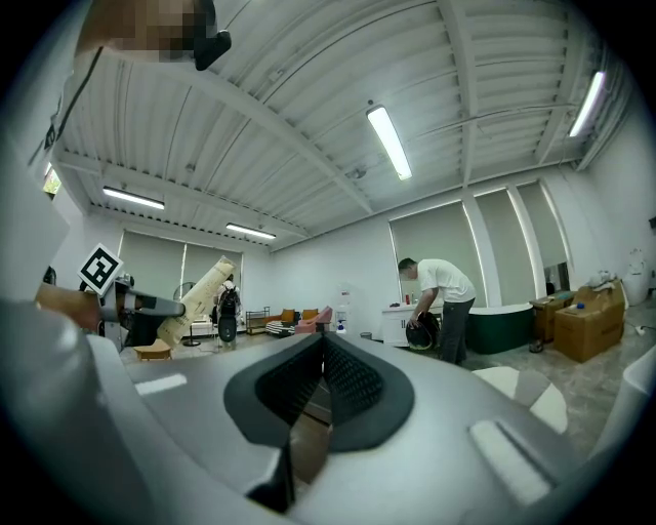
**Question:** How far does the point at (264, 309) lie from the point of view of this shot? A rough figure will do.
**Answer:** Approximately 4.7 metres.

**Question:** How far does the point at (213, 323) lie from the point of view of this shot? A rough figure will do.
**Answer:** Approximately 3.4 metres.

**Question:** How far does the point at (214, 317) lie from the point of view of this shot? A rough figure will do.
**Answer:** Approximately 3.5 metres.

**Question:** How far does the point at (316, 156) lie from the point of view of this shot? A rough figure will do.
**Answer:** Approximately 1.7 metres.

**Question:** How far does the point at (234, 160) lie from the point of view of this shot? A rough figure will do.
**Answer:** Approximately 1.7 metres.

